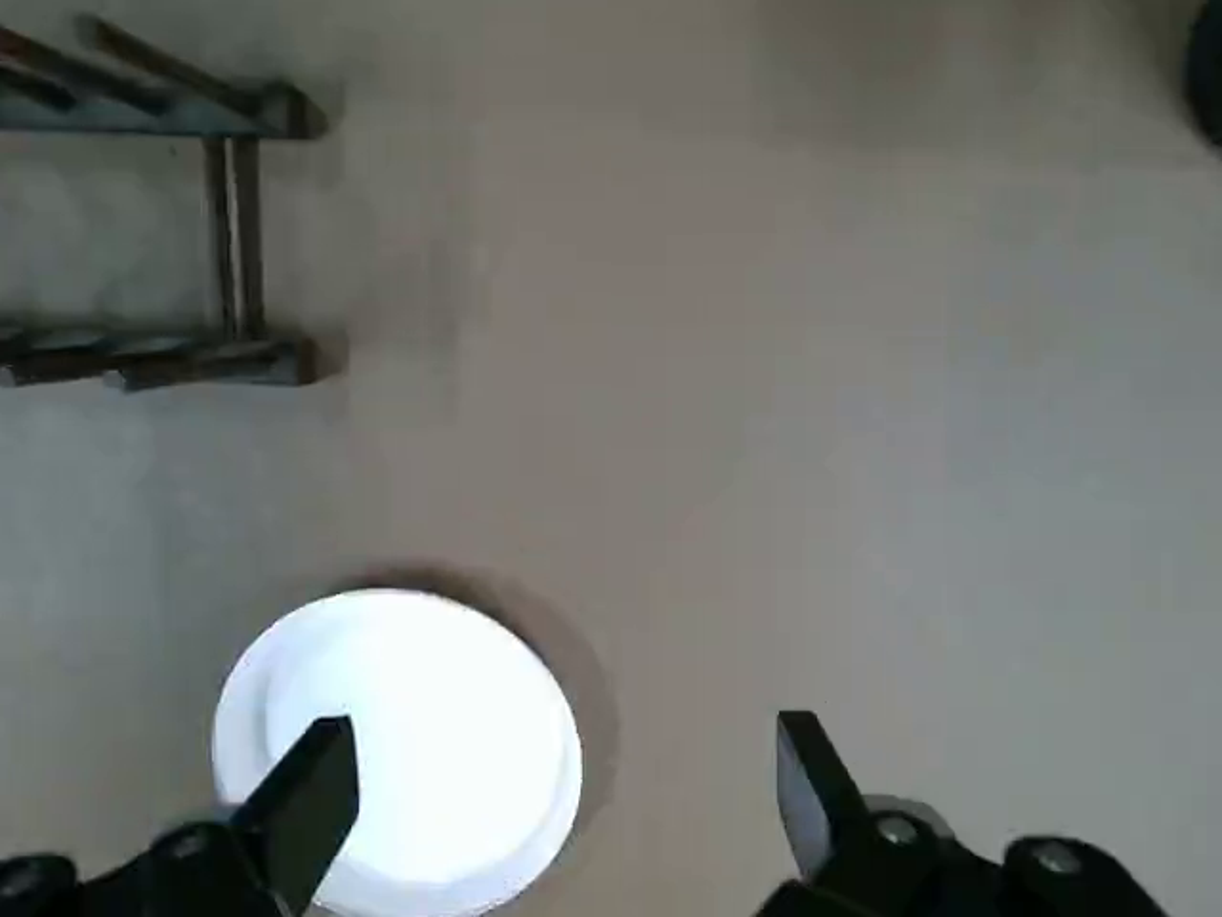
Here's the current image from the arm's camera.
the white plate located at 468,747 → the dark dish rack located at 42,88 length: 34.6 cm.
